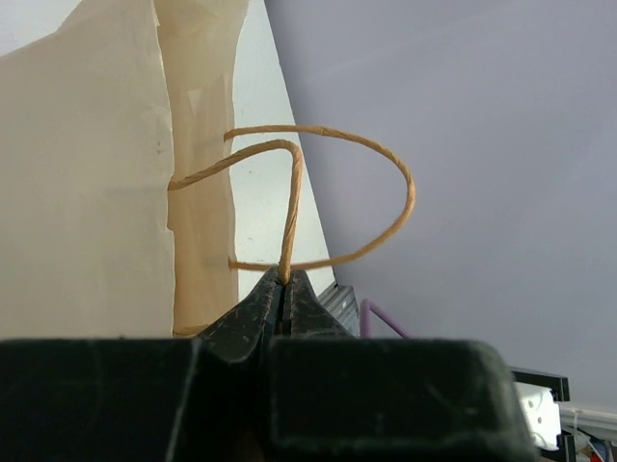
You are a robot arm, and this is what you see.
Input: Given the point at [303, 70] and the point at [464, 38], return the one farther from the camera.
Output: I think the point at [303, 70].
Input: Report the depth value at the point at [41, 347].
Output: Maybe 0.034 metres.
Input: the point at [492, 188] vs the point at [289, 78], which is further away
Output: I'd go with the point at [289, 78].
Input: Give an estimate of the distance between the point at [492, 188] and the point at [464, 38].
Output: Around 0.273 metres, point to point.
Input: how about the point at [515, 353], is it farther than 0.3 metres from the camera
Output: yep
